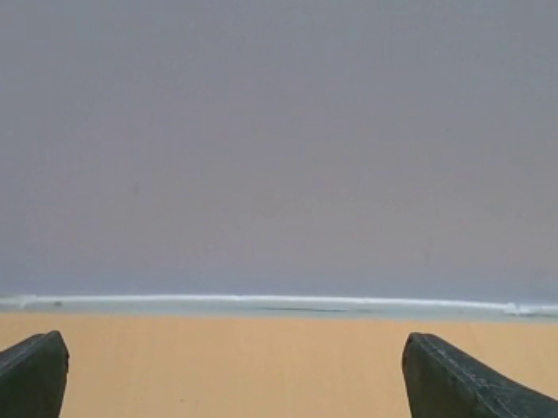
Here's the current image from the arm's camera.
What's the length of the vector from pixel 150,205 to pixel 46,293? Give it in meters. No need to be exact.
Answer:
0.16
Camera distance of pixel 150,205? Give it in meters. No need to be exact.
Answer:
0.61
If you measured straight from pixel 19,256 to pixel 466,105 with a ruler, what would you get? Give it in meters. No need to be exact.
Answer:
0.46
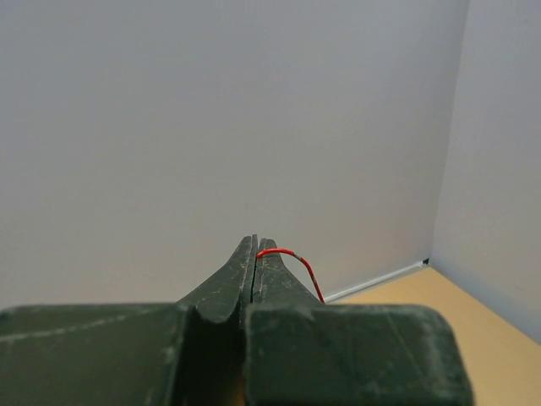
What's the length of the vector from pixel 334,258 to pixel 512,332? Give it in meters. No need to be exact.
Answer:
0.43
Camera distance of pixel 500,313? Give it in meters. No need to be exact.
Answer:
0.80
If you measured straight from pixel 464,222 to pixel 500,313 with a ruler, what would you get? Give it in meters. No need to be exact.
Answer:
0.23
